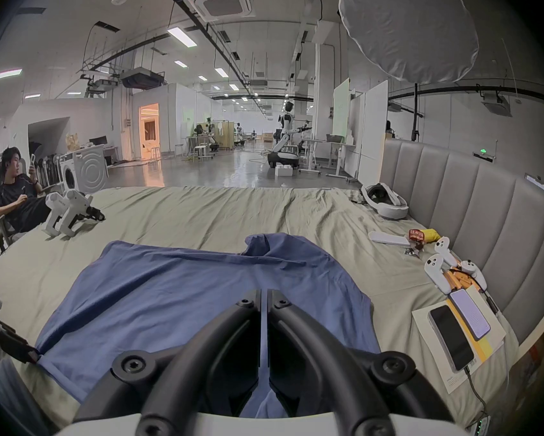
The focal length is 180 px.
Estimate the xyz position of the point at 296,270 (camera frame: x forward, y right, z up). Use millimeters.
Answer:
(409, 57, -120)

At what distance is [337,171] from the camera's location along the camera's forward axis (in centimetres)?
365.8

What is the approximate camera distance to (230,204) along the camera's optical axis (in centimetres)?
74.9

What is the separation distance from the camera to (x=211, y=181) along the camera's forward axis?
125.48 inches

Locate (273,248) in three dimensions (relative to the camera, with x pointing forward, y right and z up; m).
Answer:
(0.441, 0.003, -0.074)

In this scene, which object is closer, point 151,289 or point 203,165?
point 151,289

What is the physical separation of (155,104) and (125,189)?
6756 mm

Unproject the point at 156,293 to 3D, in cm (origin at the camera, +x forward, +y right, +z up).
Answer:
(30.4, -23.3, -15.5)

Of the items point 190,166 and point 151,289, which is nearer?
point 151,289

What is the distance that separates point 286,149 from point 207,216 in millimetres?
3972

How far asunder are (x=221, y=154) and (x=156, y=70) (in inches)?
173.86

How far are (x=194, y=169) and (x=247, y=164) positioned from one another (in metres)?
1.366

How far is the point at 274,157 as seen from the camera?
3920mm

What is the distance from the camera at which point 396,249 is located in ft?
1.601

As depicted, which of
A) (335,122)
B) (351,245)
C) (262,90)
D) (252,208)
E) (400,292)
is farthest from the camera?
(262,90)

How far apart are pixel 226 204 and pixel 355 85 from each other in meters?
6.758

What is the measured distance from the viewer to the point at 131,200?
0.756 m

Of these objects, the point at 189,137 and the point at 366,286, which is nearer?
the point at 366,286

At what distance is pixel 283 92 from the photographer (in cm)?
608.1

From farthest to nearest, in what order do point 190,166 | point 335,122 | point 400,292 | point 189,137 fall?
1. point 189,137
2. point 190,166
3. point 335,122
4. point 400,292

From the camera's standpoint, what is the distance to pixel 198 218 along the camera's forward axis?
0.619 m

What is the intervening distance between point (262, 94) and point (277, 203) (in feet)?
23.367

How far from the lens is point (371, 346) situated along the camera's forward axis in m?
0.231
